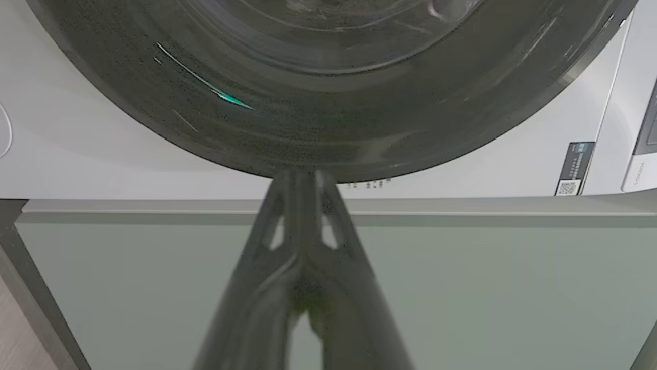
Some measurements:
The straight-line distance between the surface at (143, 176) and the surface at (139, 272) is 16.2 cm.
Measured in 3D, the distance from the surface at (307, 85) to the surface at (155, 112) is 13.3 cm.
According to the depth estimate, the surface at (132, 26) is 37.9 cm from the camera.
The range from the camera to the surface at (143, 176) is 51.2 cm.
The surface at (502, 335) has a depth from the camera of 65.8 cm.
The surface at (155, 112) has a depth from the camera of 41.7 cm.
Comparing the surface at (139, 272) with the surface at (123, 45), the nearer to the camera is the surface at (123, 45).
